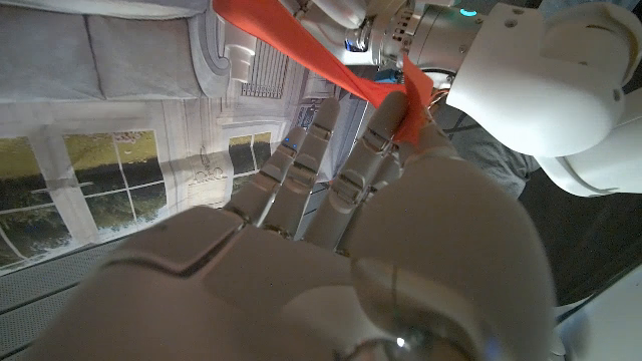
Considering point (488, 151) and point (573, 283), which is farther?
point (573, 283)

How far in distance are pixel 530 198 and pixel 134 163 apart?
76.25 inches

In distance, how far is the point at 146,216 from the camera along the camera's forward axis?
604 millimetres

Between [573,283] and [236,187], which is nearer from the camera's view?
[236,187]

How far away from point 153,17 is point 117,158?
0.29 metres

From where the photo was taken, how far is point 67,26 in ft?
1.21

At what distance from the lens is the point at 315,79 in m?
0.81

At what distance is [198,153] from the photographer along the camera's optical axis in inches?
25.23

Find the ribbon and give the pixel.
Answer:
[292, 41]

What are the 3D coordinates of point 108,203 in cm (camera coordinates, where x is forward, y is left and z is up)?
(52.1, 50.4, -3.2)

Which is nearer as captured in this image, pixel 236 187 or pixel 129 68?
pixel 129 68

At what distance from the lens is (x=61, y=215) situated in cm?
47.1

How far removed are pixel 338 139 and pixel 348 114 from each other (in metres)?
0.12

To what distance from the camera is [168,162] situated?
0.59 m

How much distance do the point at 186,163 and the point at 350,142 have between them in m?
0.82

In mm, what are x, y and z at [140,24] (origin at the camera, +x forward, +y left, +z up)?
(433, 357, 294)

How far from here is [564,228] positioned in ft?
4.41

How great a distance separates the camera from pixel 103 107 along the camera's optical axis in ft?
1.52
